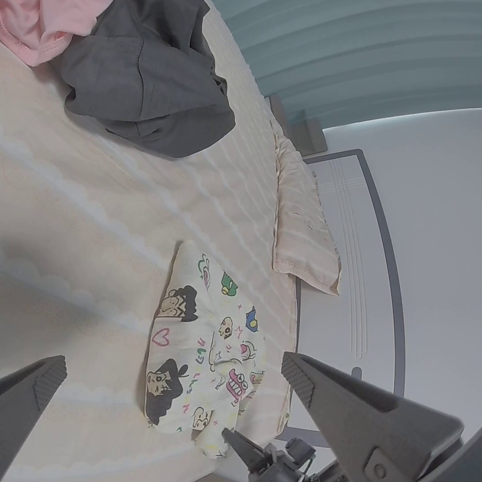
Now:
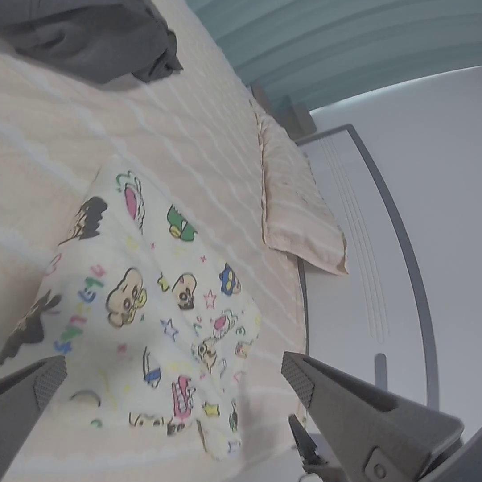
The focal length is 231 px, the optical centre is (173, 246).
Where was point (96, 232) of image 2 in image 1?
[195, 316]
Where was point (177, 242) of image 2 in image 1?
[225, 297]
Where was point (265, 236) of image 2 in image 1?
[274, 262]
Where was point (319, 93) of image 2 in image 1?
[333, 112]
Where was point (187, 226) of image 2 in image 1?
[232, 285]
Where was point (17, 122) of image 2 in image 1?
[122, 217]
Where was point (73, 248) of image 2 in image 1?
[178, 326]
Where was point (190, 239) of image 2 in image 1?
[233, 294]
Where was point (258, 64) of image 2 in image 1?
[279, 78]
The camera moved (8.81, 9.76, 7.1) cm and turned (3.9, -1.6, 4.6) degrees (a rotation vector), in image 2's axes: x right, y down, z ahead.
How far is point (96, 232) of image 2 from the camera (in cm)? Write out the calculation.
Match in image 1: (195, 316)
Lens distortion: small
Without the rotation = (195, 316) rotated by (-3.9, 1.6, -4.6) degrees = (208, 331)
Shift in x = 208 - 96 = 112 px
Pixels from centre = 208 - 173 = 35 px
Depth = (focal length · move right - pixels from centre · move ahead) / shift = (231 · 8.81 - 35 · 7.1) / 112 = (2035.11 - 248.5) / 112 = 1786.61 / 112 = 16.0 cm
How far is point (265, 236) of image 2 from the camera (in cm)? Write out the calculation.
Match in image 1: (274, 262)
Lens distortion: too large to triangulate
Depth ≈ 59.0 cm
